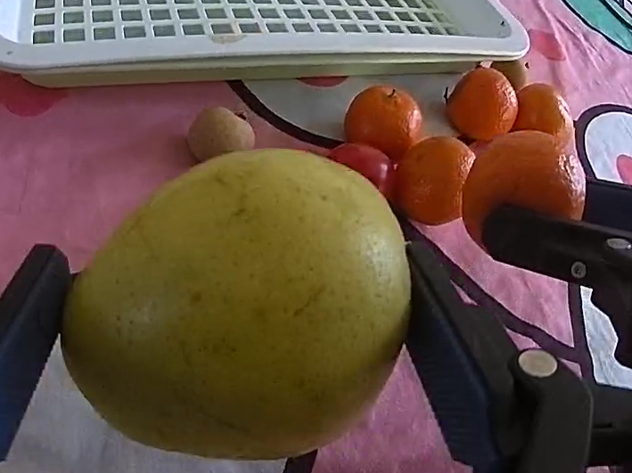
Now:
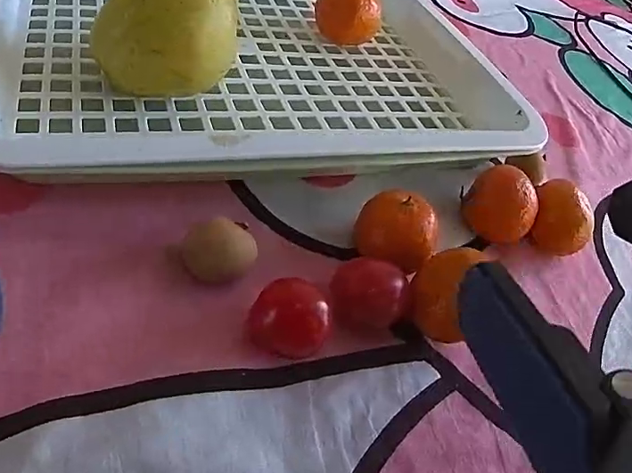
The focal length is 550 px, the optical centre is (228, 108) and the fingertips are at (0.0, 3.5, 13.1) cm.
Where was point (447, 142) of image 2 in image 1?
[432, 45]
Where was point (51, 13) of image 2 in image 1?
out of view
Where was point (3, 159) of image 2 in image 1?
[24, 61]
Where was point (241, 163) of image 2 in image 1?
[238, 59]
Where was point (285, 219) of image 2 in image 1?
[281, 114]
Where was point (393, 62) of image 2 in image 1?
out of view
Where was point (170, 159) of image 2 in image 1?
[175, 56]
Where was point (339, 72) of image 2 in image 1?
out of view
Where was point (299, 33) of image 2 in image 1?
out of view
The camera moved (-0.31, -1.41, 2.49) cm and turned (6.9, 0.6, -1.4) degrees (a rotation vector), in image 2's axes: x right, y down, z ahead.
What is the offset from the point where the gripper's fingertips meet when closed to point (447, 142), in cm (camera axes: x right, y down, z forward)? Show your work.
Same point in image 1: (432, 45)
Lens distortion: too large to triangulate
Depth by eye ≈ 25.0 cm
Right of the camera ≈ 10.6 cm
Down from the camera ≈ 1.6 cm
From the fingertips = (right, down, depth) - fingertips = (10.6, 1.6, 25.0) - (0.0, 3.5, 13.1) = (10.6, -1.9, 11.9) cm
Between the fingers? no
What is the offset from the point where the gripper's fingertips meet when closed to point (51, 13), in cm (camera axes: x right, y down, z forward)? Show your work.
Same point in image 1: out of view, so can't triangulate
Depth by eye ≈ 32.9 cm
Right of the camera ≈ -11.1 cm
Down from the camera ≈ -5.9 cm
From the fingertips = (right, down, depth) - fingertips = (-11.1, -5.9, 32.9) - (0.0, 3.5, 13.1) = (-11.1, -9.4, 19.8) cm
Between the fingers? no
